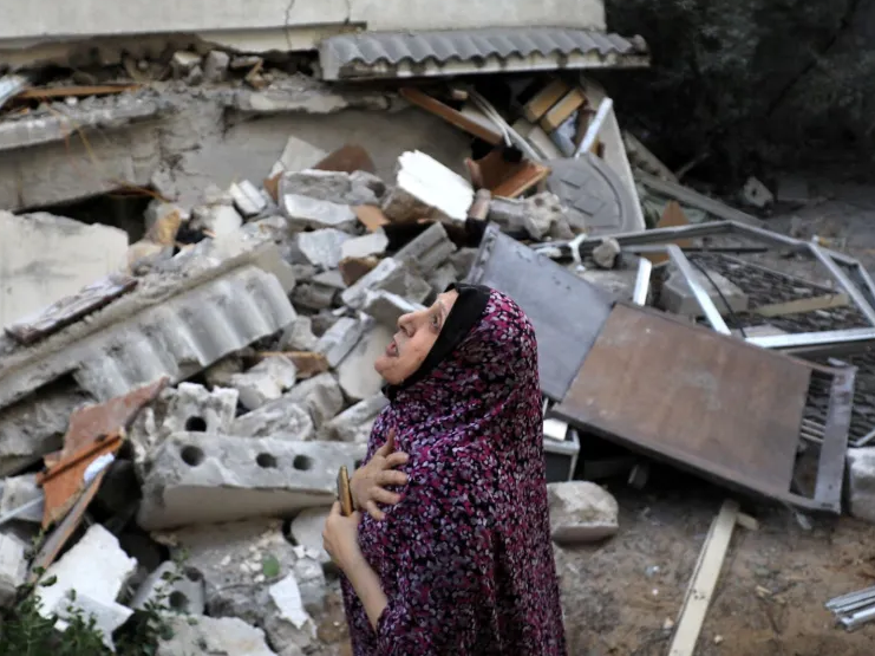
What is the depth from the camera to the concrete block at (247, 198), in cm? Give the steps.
Edges: (234, 182), (262, 213)
Physical size across the view ≈ 32.7 cm
Apparent size = √((262 - 234)² + (213 - 182)²) = 42 px
Focal length ≈ 880 px
Distance = focal length × physical size / apparent size = 880 × 32.7 / 42 = 685.1 cm
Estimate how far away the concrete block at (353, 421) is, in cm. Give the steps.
Edges: (320, 436), (383, 395)
Physical size across the view ≈ 40.2 cm
Apparent size = √((383 - 320)² + (436 - 395)²) = 75 px
Distance = focal length × physical size / apparent size = 880 × 40.2 / 75 = 471.7 cm
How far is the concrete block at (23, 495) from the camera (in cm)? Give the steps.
Edges: (27, 474), (27, 521)
Physical size across the view ≈ 21.7 cm
Apparent size = 521 - 474 = 47 px
Distance = focal length × physical size / apparent size = 880 × 21.7 / 47 = 406.3 cm
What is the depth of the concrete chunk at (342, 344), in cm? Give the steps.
Edges: (368, 319), (327, 364)
Physical size across the view ≈ 35.7 cm
Apparent size = √((368 - 327)² + (364 - 319)²) = 61 px
Distance = focal length × physical size / apparent size = 880 × 35.7 / 61 = 515.0 cm
